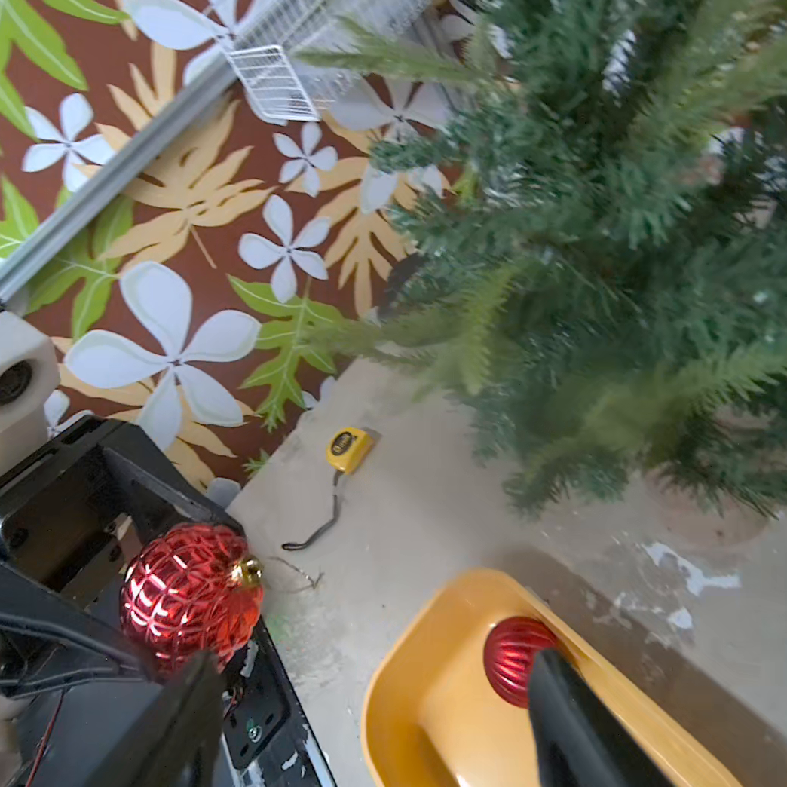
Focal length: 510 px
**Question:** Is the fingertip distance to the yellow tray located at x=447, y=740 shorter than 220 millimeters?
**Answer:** no

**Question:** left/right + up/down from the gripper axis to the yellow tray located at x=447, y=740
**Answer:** 59 millimeters right / 328 millimeters down

